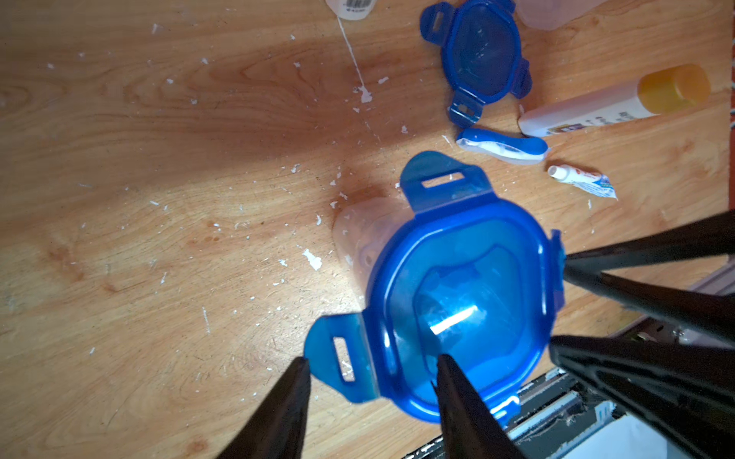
Q: How far forward until the jaws are level with the yellow-capped bottle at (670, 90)?
A. 3.3 in B. 4.7 in
A: B. 4.7 in
Q: How much space is there between your fingertips and the blue lid at (473, 31)?
A. 21.4 in B. 10.6 in
A: B. 10.6 in
Q: State the lateral offset of the yellow-capped bottle with respect to the gripper tips.
A. right by 7.5 in B. left by 7.5 in
A: A. right by 7.5 in
Q: Does the hand have to go higher or lower in its camera image to point at the yellow-capped bottle?
A. down B. up
A: B. up
